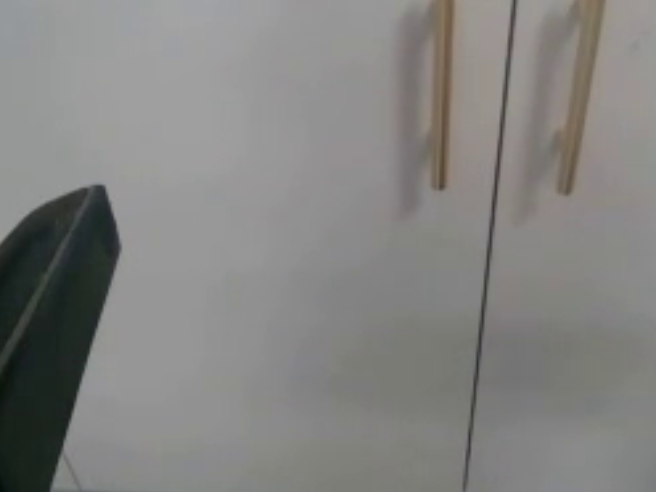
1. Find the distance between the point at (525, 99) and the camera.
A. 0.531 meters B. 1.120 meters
A
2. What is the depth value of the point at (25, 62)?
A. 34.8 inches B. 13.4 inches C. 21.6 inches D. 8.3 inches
C
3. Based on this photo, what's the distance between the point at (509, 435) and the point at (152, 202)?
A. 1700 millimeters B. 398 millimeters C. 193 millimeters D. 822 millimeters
B
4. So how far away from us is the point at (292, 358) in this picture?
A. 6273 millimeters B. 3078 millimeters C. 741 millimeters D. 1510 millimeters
C
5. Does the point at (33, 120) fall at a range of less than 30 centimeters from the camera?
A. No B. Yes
A
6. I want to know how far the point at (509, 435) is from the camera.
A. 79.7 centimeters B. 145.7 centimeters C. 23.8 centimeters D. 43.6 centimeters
A
